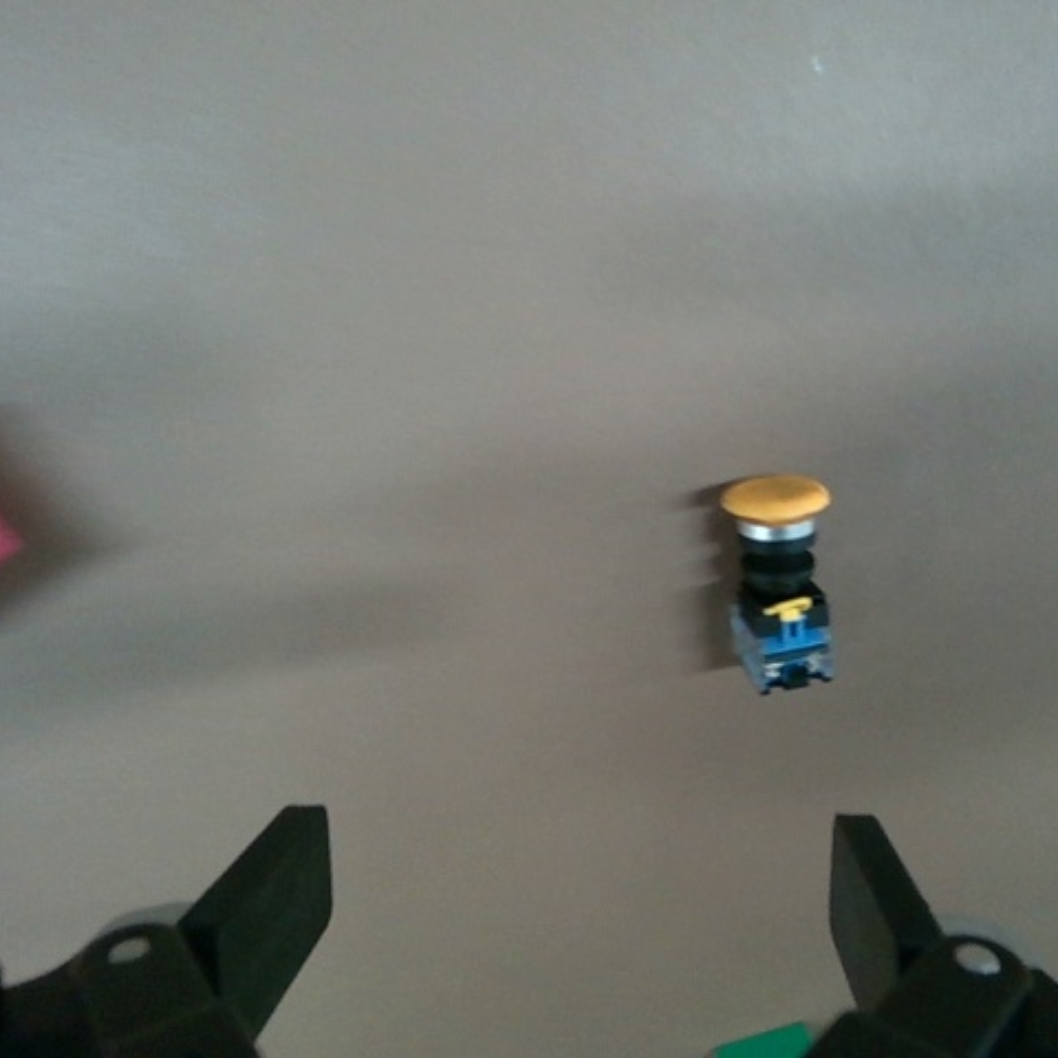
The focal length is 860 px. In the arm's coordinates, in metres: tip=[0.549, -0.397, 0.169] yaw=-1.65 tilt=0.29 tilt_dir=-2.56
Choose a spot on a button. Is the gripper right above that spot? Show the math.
Button: at (781, 583)
Where the gripper would land: (525, 565)
Error right in the picture ≈ 0.092 m
Error up in the picture ≈ -0.004 m
Picture right, in the arm's axes = (cos(yaw), sin(yaw)) = (cos(-1.65), sin(-1.65)) = (-0.079, -0.997)
Picture up, in the arm's axes = (-sin(yaw), cos(yaw)) = (0.997, -0.079)
Move = error right × picture right + error up × picture up = 0.092 × (-0.079, -0.997) + (-0.004) × (0.997, -0.079) = (-0.011, -0.091) m
Goal = tip + move = (0.549, -0.397) + (-0.011, -0.091) = (0.538, -0.488) m
Distance to move = √((-0.011)² + (-0.091)²) = 0.092 m
Lined up (within 0.02 m)? 0.092 ≥ 0.02, so no
